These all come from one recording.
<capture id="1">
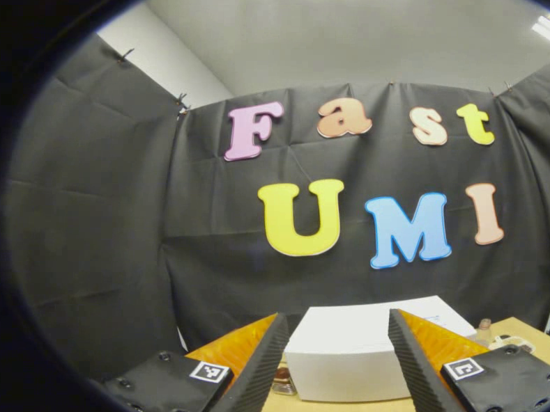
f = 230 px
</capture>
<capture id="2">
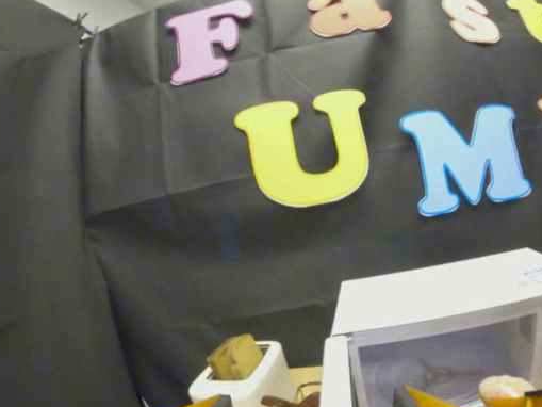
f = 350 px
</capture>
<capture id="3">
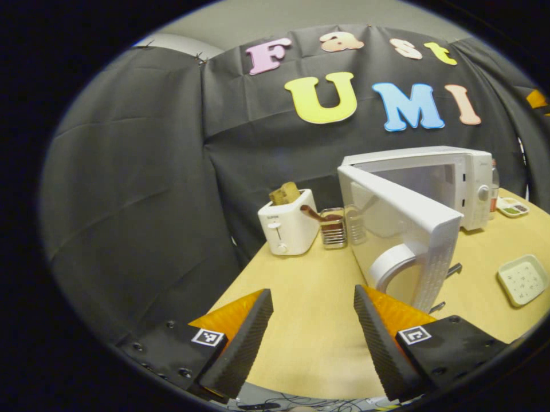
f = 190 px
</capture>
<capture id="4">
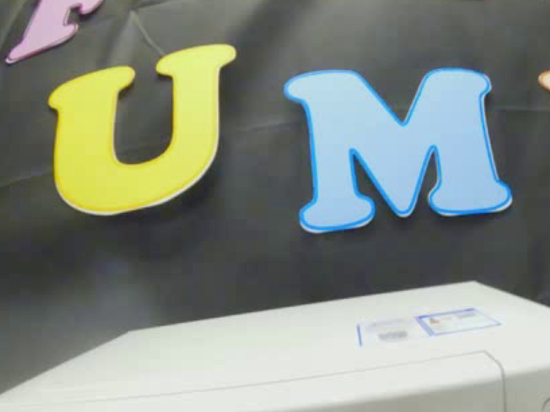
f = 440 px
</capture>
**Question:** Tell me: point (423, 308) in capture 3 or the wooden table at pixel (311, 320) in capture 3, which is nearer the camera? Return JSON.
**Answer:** {"answer": "point (423, 308) in capture 3"}

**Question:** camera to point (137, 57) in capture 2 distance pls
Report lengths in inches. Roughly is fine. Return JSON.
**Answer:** {"answer_in": 40}

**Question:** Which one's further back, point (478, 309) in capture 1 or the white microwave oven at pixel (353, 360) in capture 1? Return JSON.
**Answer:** {"answer": "point (478, 309) in capture 1"}

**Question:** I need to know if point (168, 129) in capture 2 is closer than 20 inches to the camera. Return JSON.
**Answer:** {"answer": false}

